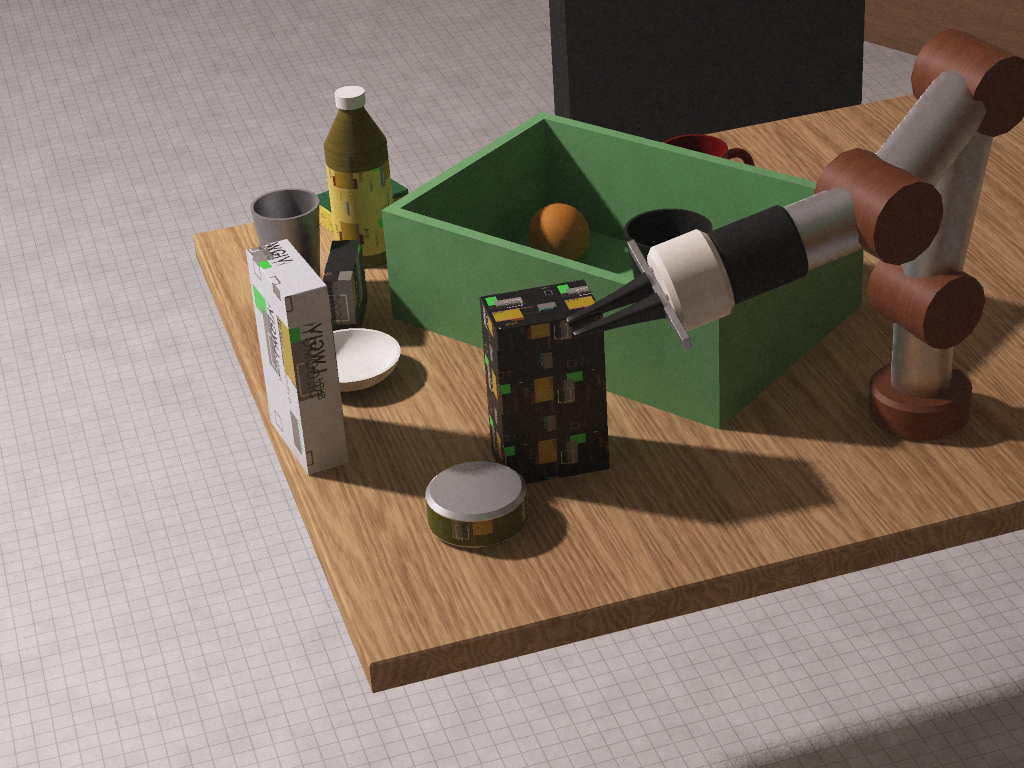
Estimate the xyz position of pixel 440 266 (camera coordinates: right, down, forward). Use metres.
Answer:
(-0.068, -0.112, 1.934)

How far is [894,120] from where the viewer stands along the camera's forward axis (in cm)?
233.0

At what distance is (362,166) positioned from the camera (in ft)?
6.700

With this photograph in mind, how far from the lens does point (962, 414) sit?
1771 mm

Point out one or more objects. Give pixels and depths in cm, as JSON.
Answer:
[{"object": "bowl", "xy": [364, 357], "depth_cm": 194.1}, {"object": "box", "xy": [346, 284], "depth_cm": 194.3}]

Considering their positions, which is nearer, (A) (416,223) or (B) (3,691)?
(A) (416,223)

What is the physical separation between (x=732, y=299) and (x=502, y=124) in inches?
107.82

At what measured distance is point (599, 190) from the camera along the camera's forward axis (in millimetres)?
2104

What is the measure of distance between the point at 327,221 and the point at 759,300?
56.8cm

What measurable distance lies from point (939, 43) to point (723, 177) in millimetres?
373

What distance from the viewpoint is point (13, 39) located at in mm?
4800

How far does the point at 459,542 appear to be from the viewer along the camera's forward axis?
1.674 metres

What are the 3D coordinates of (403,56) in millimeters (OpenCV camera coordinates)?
(-244, -737, 4571)

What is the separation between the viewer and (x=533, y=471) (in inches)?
68.81

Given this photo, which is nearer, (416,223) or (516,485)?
(516,485)

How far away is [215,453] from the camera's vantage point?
3.235 meters

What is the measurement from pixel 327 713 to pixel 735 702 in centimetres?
53.8
